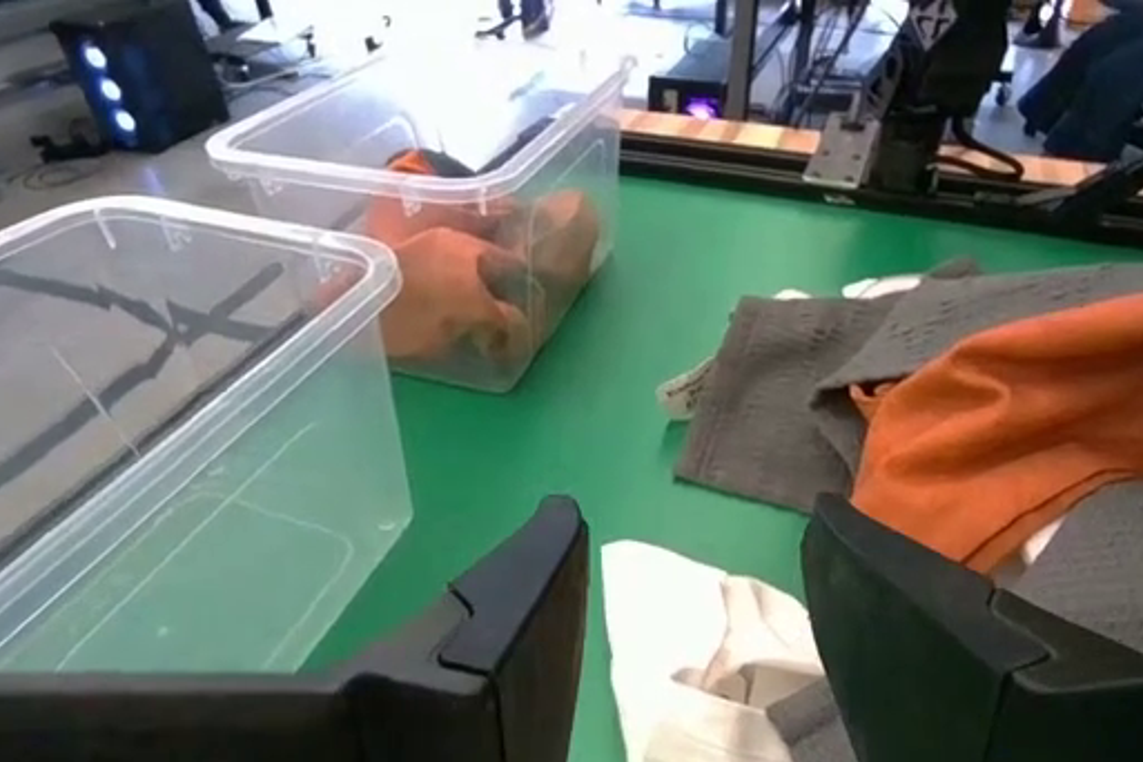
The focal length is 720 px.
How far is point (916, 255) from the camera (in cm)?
60.6
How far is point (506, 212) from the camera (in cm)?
39.3
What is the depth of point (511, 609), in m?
0.069
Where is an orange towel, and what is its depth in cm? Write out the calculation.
Pixel: (1121, 388)
Edges: (1063, 313), (1133, 475)
Size in pixels = √((1133 − 1063)² + (475 − 313)²) = 176 px
Physical size ≈ 5.8 cm
Distance from the camera = focal length × physical size ÷ size in pixels = 720 × 5.8 ÷ 176 = 23.7 cm
